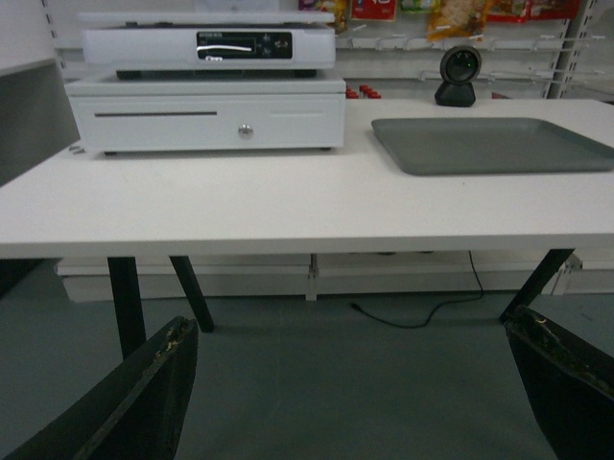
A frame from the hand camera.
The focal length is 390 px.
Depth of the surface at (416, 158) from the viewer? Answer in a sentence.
In camera coordinates, the surface at (416, 158) has a depth of 24.4 in.
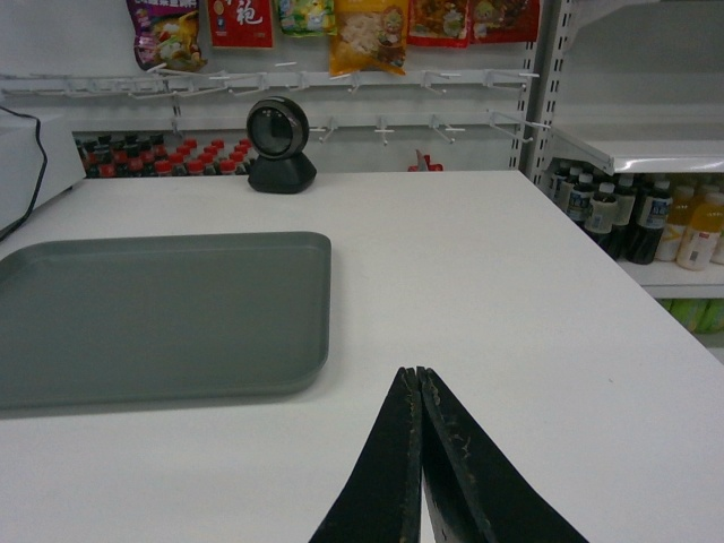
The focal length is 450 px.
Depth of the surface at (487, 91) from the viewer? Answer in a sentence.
In camera coordinates, the surface at (487, 91) has a depth of 46.6 in.
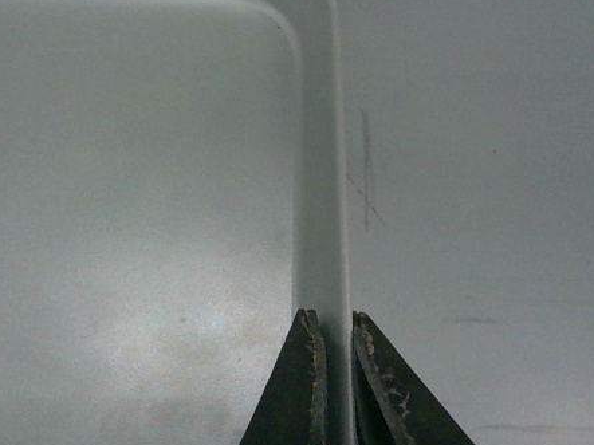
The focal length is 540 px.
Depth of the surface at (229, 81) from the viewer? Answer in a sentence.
In camera coordinates, the surface at (229, 81) has a depth of 5.3 in.
